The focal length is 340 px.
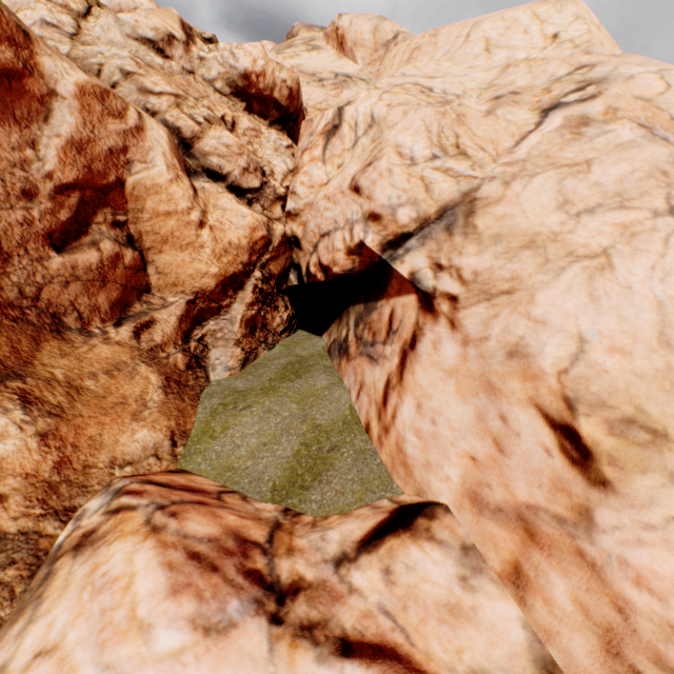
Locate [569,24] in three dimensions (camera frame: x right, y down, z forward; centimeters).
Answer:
(869, -1169, 1262)

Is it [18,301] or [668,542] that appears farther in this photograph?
[18,301]

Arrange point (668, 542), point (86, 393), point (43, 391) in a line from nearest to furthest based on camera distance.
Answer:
point (668, 542) < point (43, 391) < point (86, 393)

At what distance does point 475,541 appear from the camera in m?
5.85

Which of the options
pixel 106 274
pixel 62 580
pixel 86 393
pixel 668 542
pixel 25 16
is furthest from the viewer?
pixel 25 16

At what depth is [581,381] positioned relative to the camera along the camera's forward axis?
5.04m

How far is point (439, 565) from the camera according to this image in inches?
223

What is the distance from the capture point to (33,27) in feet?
28.9

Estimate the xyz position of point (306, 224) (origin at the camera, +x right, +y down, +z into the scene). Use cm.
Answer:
(-102, -382, 1148)

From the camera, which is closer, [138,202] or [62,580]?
[62,580]

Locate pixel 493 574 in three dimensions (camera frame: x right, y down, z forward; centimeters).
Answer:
(255, 387, 549)

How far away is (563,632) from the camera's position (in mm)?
4613

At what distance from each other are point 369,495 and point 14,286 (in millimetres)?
8125

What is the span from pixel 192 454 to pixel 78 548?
134 inches

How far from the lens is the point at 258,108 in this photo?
1218 cm

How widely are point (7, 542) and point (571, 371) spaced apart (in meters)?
8.99

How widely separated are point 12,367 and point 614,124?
1273 cm

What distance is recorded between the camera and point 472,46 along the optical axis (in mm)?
13859

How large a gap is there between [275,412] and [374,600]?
5.61 meters

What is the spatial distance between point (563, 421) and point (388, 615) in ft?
13.1

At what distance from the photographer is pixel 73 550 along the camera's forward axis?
5.50m

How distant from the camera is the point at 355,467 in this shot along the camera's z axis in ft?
26.7
